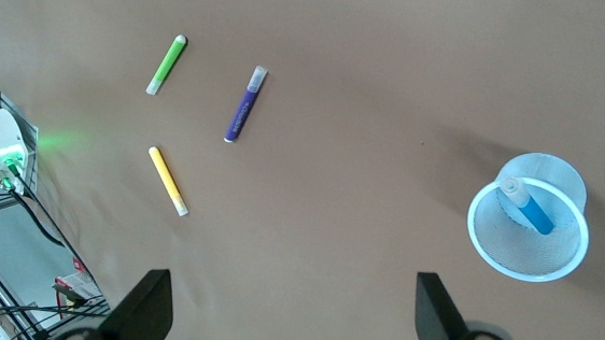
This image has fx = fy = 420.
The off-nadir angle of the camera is 41°.
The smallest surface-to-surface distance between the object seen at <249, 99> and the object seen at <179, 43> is 5 in.
